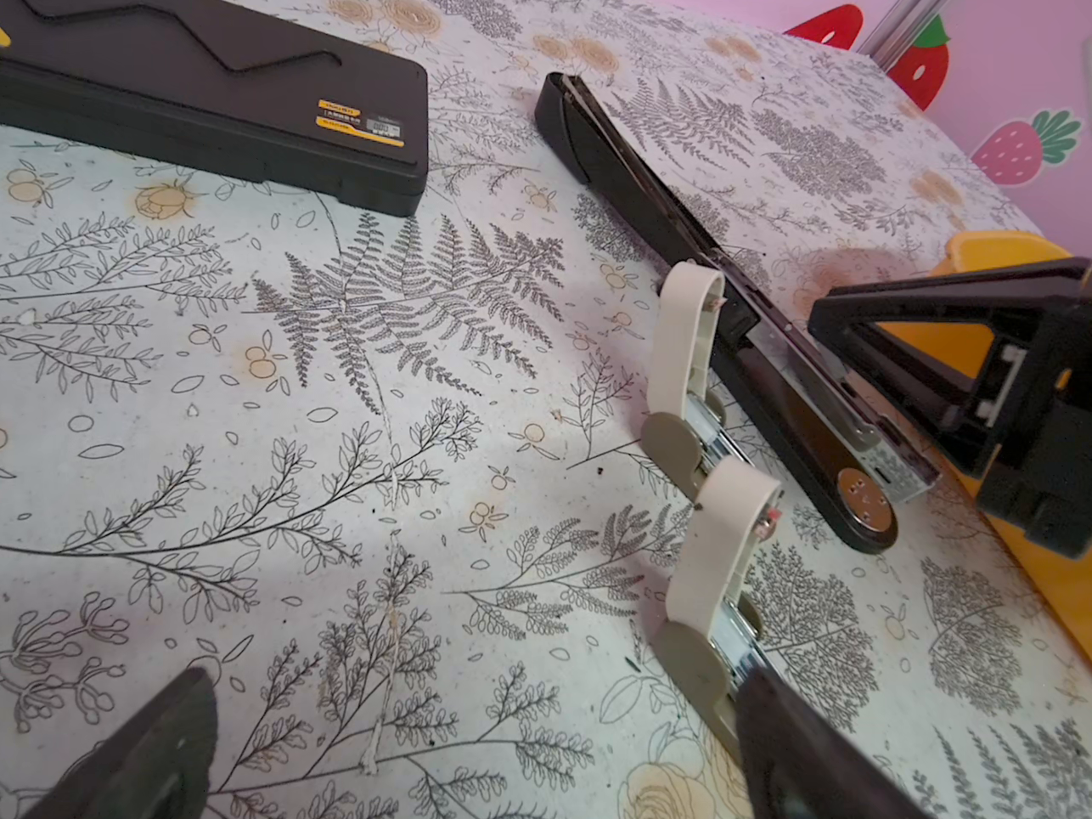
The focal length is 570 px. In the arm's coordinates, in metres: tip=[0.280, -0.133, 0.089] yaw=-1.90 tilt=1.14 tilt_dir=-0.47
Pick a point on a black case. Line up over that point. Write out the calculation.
Black case: at (144, 68)
Where the gripper would land: (387, 757)
Gap right in the image: about -0.126 m
Gap up in the image: about 0.216 m
Image right, in the arm's axes = (cos(yaw), sin(yaw)) = (cos(-1.90), sin(-1.90)) = (-0.323, -0.946)
Image up, in the arm's axes = (-sin(yaw), cos(yaw)) = (0.946, -0.323)
Move = gap right * image right + gap up * image up = -0.126 * (-0.323, -0.946) + 0.216 * (0.946, -0.323) = (0.245, 0.049) m
New position = tip + move = (0.280, -0.133) + (0.245, 0.049) = (0.525, -0.084) m
Distance to move = sqrt(0.245^2 + 0.049^2) = 0.250 m
Lined up to begin with (within 0.02 m)? 0.250 >= 0.02, so no
